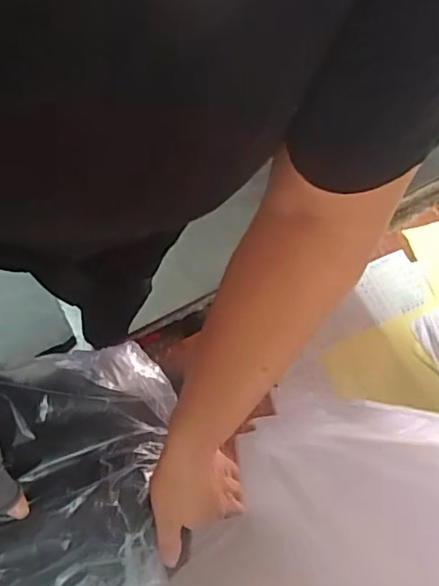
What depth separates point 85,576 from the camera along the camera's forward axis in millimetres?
396

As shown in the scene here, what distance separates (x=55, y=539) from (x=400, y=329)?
0.406 metres

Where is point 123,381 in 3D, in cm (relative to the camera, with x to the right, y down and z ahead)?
(-8.7, 8.0, 47.8)

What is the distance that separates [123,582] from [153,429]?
127mm

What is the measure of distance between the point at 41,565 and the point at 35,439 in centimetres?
10.1

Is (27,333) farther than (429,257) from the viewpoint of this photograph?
Yes

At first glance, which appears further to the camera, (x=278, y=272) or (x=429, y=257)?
(x=429, y=257)

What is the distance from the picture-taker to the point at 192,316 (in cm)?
59.1

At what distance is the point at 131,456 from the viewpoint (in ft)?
1.516

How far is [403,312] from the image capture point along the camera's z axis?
0.615m

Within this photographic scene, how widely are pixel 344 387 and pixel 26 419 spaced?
0.325m

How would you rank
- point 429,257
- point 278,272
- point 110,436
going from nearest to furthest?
point 278,272, point 110,436, point 429,257

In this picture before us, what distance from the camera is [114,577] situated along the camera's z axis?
1.315ft

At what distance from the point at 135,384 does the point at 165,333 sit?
10.6 centimetres

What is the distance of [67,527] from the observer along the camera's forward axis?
415 mm

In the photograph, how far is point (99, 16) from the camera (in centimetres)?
47.4

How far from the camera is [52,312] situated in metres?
1.207

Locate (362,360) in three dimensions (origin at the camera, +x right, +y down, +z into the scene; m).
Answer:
(0.146, 0.075, 0.598)

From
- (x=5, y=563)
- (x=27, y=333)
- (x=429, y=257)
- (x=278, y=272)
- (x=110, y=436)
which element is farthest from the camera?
(x=27, y=333)

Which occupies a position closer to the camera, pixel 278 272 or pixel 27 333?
pixel 278 272

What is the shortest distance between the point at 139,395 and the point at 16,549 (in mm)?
160

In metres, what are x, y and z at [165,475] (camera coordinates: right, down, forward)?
(-0.042, 0.141, 0.406)

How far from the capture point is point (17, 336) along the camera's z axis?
3.765ft
